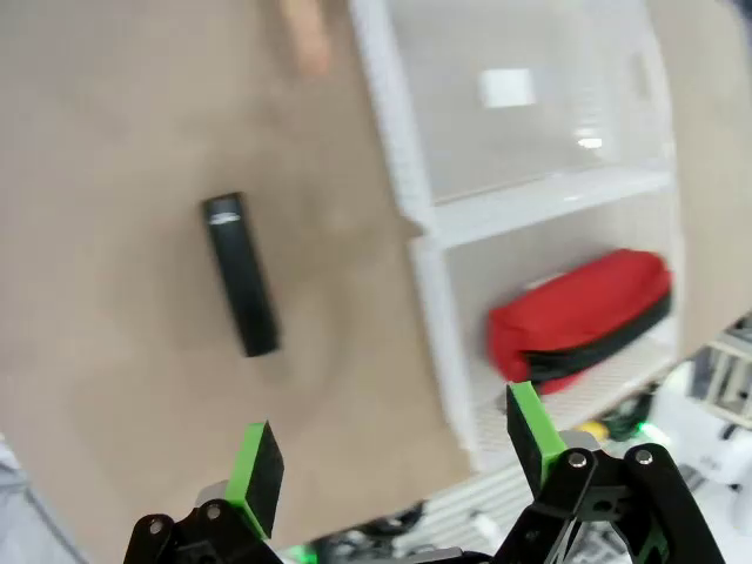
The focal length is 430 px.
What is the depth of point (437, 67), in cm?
32.8
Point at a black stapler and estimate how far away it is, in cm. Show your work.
Location: (241, 276)
Endpoints: (219, 196), (264, 355)
Span in the image = sqrt((264 - 219)**2 + (355 - 196)**2) = 165 px
Real span ~ 11.4 cm
Depth = focal length * real span / span in the image = 430 * 11.4 / 165 = 29.7 cm
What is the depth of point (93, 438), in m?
0.315
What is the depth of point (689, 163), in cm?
45.6
